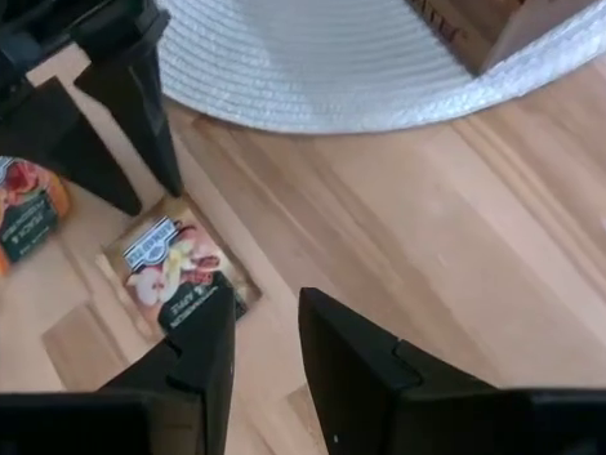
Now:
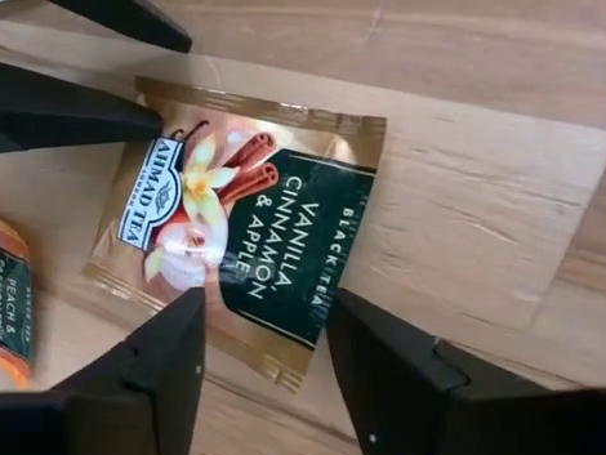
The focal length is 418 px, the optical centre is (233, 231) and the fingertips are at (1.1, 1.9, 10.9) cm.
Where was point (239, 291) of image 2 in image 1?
[165, 318]
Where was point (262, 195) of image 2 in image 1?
[199, 286]
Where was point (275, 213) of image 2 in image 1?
[199, 298]
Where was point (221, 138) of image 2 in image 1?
[198, 244]
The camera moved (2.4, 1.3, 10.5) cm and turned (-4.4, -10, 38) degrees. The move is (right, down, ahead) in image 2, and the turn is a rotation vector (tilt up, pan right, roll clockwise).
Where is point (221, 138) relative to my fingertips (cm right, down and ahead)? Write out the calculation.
Same point in image 1: (198, 244)
Lens distortion: small
With the camera's turn undone = (198, 244) rotated by (4.4, 10, -38) degrees = (271, 210)
Shift in y = 210 - 138 = 72 px
Pixels from centre = 210 - 231 = -21 px
Depth = (focal length * move down - pixels from centre * move ahead) / shift = (418 * 1.3 - (-21) * 10.5) / 72 = (543.4 - (-220.5)) / 72 = 763.9 / 72 = 10.6 cm
Right of the camera = (x - centre x) * depth / focal length = (221 - 233) * 10.6 / 418 = -0.3 cm
Down from the camera = (y - centre y) * depth / focal length = (138 - 231) * 10.6 / 418 = -2.4 cm
From the fingertips = (right, down, depth) - fingertips = (-0.3, -2.4, 10.6) - (1.1, 1.9, 10.9) = (-1.4, -4.3, -0.3) cm
Between the fingers? no
